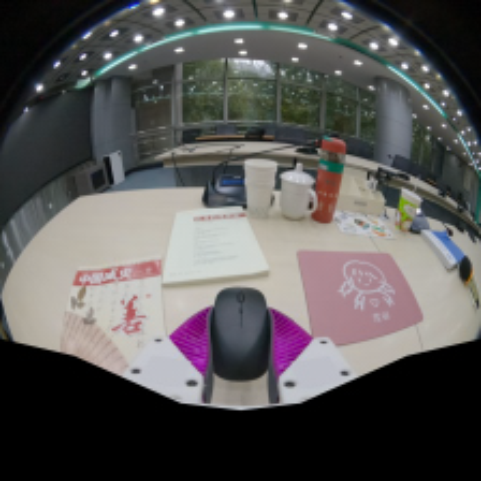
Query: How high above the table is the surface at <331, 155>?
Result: 183 millimetres
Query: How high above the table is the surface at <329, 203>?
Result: 57 millimetres
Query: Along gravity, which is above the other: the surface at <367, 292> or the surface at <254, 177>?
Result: the surface at <254, 177>
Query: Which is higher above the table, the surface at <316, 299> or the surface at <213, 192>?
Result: the surface at <213, 192>
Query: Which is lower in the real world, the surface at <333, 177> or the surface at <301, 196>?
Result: the surface at <301, 196>
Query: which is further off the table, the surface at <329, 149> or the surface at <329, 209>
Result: the surface at <329, 149>
